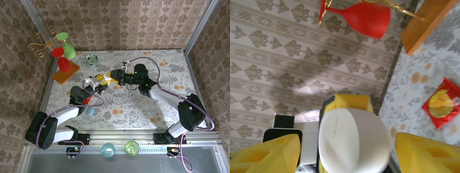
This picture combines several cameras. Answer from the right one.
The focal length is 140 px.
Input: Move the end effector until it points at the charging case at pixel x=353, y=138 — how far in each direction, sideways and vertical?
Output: 0.003 meters to the right; 0.018 meters up
